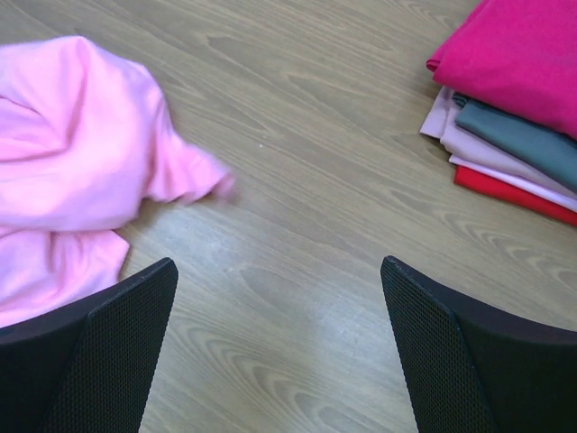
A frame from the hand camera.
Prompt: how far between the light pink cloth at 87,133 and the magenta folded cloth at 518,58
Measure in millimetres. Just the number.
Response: 402

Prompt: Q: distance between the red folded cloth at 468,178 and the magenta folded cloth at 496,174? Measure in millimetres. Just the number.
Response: 25

